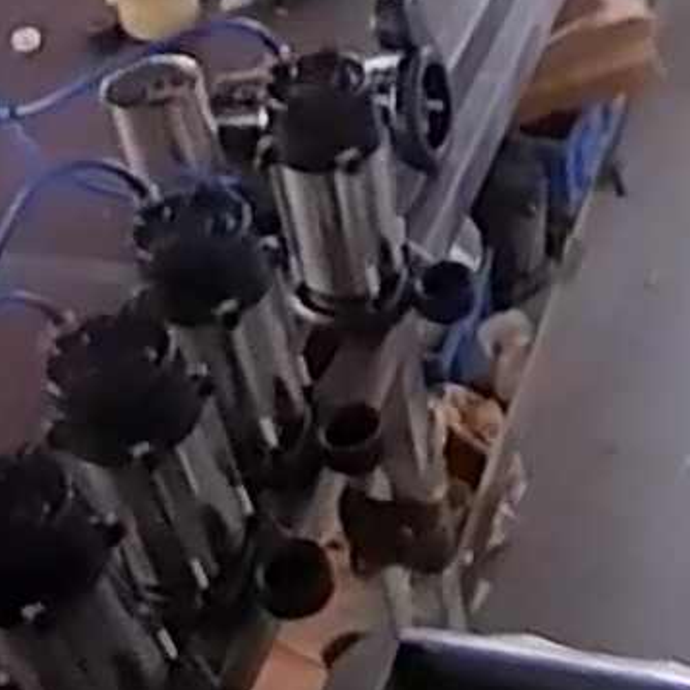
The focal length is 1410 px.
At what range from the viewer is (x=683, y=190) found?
252.9 cm

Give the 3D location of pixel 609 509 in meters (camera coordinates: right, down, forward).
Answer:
(0.456, 0.283, 2.390)

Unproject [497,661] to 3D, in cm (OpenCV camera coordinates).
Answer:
(10.5, 22.0, 96.1)

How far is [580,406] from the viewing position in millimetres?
2429

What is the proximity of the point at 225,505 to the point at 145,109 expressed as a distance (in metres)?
0.404

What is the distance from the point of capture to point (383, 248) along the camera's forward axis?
3.968 ft

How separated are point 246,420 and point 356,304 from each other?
166 mm

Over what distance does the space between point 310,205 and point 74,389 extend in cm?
33.2

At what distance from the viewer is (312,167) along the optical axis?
115.5 centimetres

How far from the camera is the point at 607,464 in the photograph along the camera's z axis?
2.412 meters

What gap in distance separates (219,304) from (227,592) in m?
0.205

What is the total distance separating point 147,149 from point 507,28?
47.8 cm

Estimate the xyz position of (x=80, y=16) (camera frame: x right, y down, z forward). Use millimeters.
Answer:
(-300, -375, 1696)

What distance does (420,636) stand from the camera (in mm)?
976

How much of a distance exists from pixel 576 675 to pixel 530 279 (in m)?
1.422

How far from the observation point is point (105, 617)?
942 mm

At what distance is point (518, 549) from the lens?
2.363 metres

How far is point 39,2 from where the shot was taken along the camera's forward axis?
180.3cm
